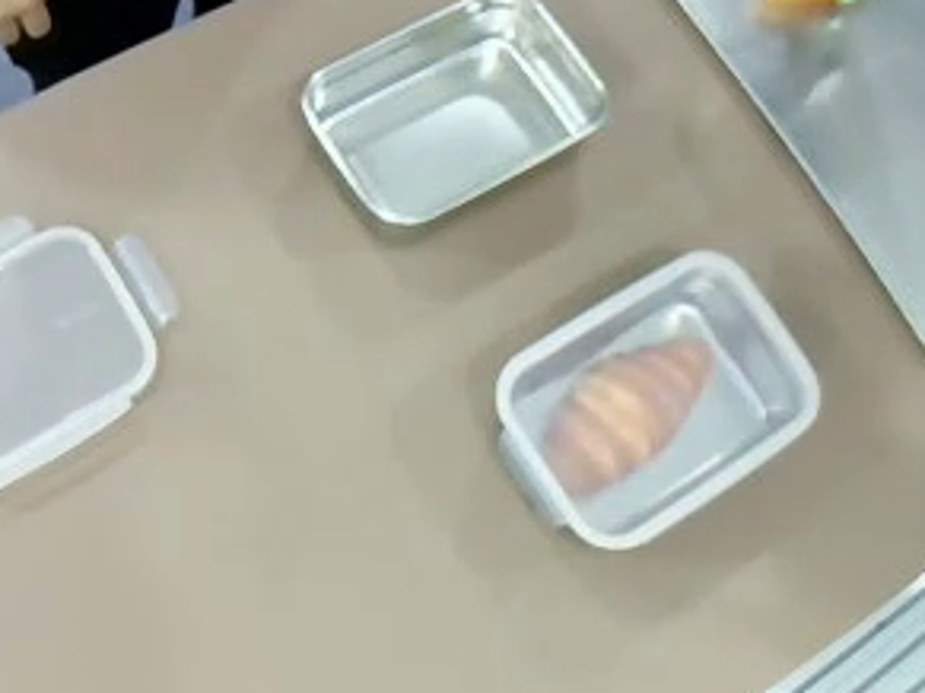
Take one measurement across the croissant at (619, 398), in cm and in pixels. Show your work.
Actual size: about 6.8 cm
Opposite edges: (590, 369), (666, 445)
Size in pixels = sqrt((666 - 590)^2 + (445 - 369)^2) = 107 px
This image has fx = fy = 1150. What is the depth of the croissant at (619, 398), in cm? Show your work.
Depth = focal length * actual size / size in pixels = 1150 * 6.8 / 107 = 73.1 cm
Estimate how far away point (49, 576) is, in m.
0.680
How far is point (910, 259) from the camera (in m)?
0.793
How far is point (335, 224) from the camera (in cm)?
75.4
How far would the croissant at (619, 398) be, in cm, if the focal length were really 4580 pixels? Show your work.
Depth = focal length * actual size / size in pixels = 4580 * 6.8 / 107 = 291.1 cm
